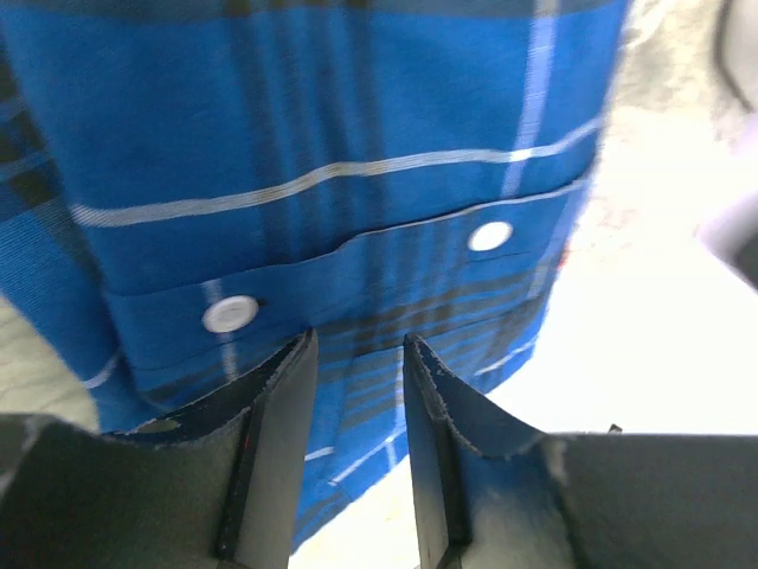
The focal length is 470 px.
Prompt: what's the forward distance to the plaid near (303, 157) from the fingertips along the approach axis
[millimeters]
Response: ~16 millimeters

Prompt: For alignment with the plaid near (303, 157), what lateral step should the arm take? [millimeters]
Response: left by 12 millimeters

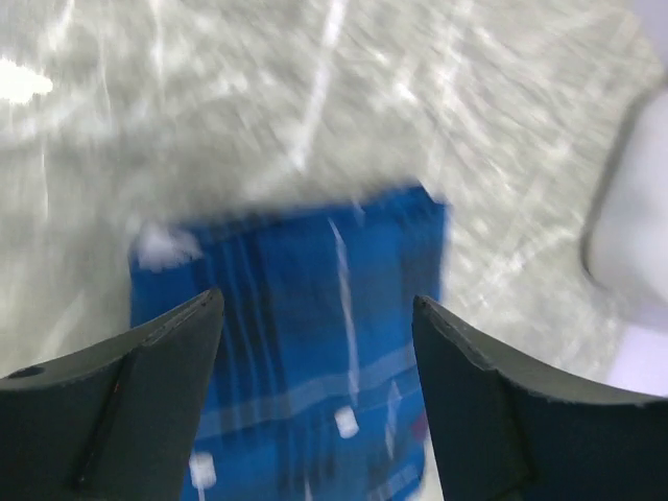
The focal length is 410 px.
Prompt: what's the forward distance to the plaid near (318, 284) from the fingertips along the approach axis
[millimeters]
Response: ~47 millimeters

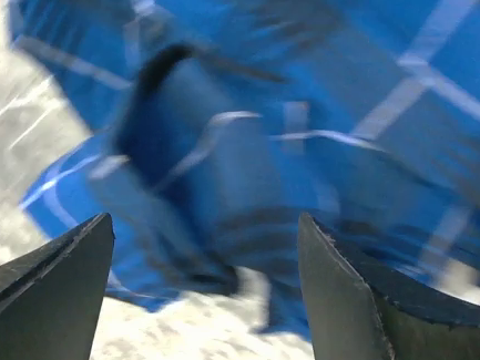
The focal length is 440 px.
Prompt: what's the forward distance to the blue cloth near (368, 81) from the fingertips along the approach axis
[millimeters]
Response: ~81 millimeters

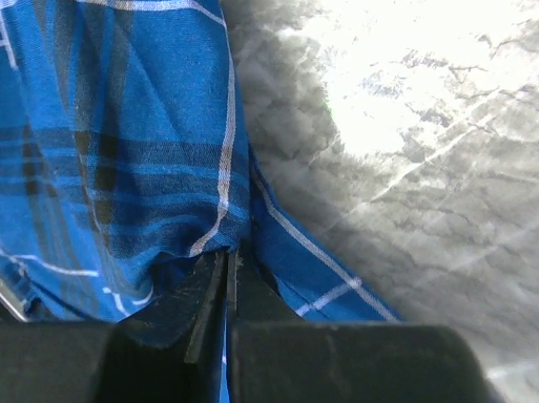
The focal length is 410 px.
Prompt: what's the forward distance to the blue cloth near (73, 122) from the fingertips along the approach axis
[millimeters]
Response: ~26 millimeters

